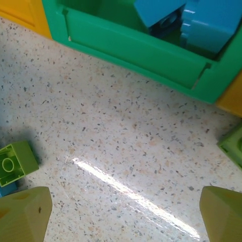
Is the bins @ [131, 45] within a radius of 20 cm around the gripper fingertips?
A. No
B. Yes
B
